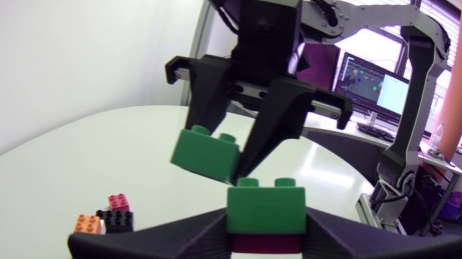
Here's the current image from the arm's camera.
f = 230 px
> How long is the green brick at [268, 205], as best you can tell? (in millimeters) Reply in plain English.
It comes to about 32 mm.
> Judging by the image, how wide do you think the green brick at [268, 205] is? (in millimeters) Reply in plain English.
20 mm
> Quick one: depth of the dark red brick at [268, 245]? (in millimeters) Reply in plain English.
I'd estimate 94 mm.
